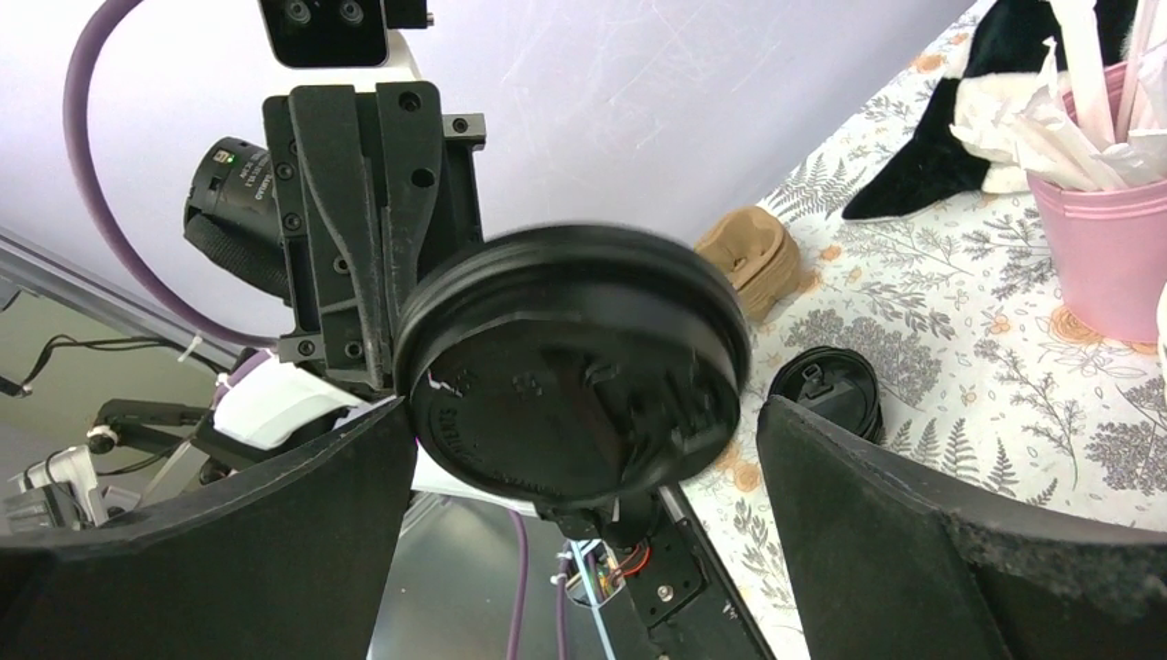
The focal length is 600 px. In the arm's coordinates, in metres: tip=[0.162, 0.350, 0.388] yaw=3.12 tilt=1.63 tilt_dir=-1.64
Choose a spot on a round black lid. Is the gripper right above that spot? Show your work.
Round black lid: pixel (578, 365)
Spot straight below the gripper: (585, 409)
Offset right in the image ~ 0.015 m
Offset up in the image ~ -0.008 m (measured parallel to the ground, though from here the point appears above the landing spot)
Image right, in the arm's axes = (cos(yaw), sin(yaw)) = (cos(3.12), sin(3.12)) = (-1.000, 0.022)
Image up, in the arm's axes = (-sin(yaw), cos(yaw)) = (-0.022, -1.000)
Move = offset right * image right + offset up * image up = 0.015 * (-1.000, 0.022) + (-0.008) * (-0.022, -1.000) = (-0.015, 0.008) m
Goal = tip + move = (0.162, 0.350) + (-0.015, 0.008) = (0.147, 0.358) m
Length of the move = sqrt((-0.015)**2 + 0.008**2) = 0.017 m
Lined up (within 0.02 m)? 0.017 < 0.02, so yes
